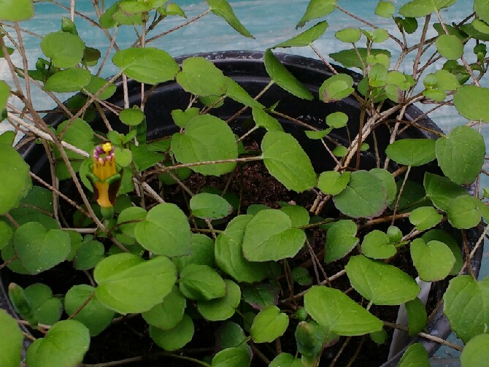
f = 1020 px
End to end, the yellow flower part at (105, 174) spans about 2cm.
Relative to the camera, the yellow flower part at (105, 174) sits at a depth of 30cm.
